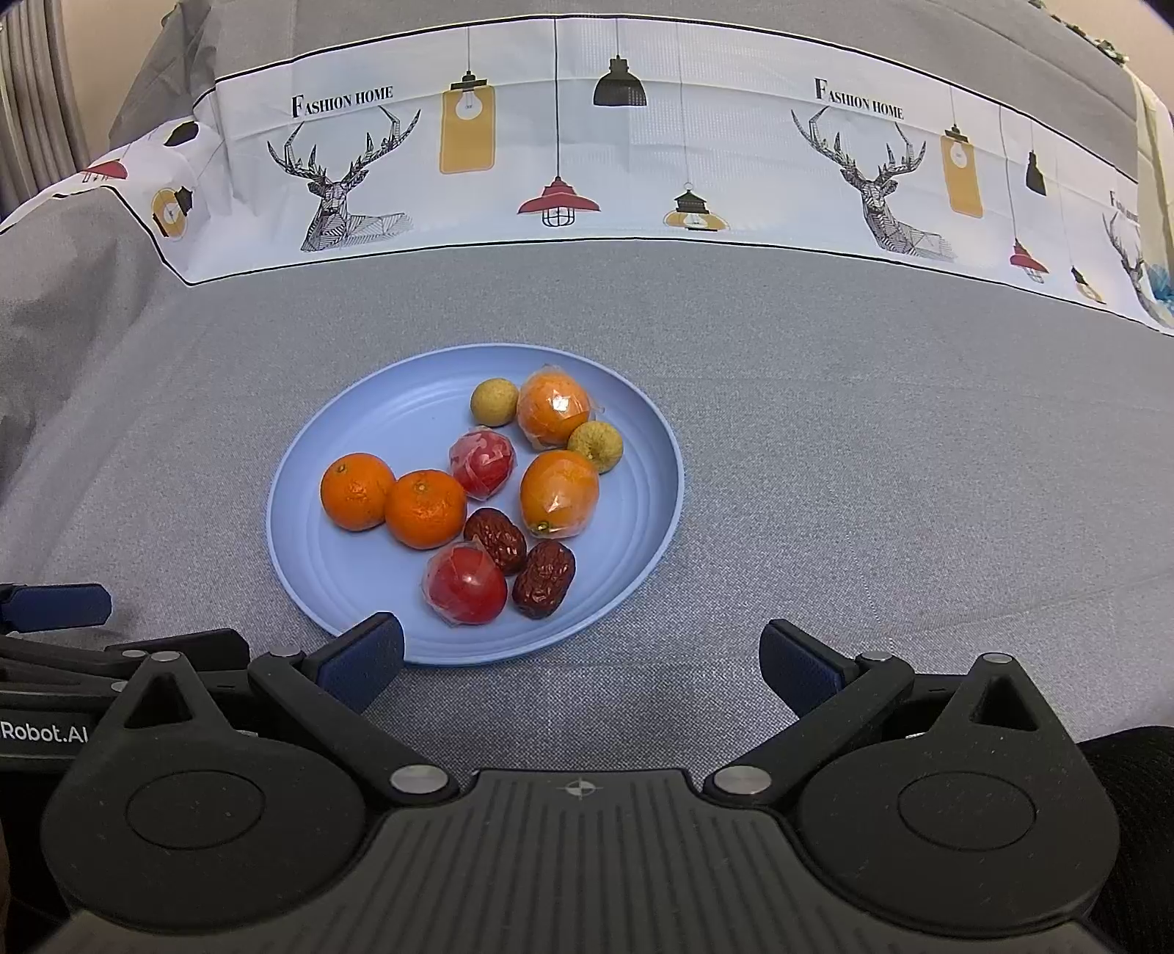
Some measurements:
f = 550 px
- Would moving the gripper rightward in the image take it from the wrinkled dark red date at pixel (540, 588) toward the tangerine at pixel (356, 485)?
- no
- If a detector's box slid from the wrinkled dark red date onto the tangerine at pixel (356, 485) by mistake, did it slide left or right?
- left
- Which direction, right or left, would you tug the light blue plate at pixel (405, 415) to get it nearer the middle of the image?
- right
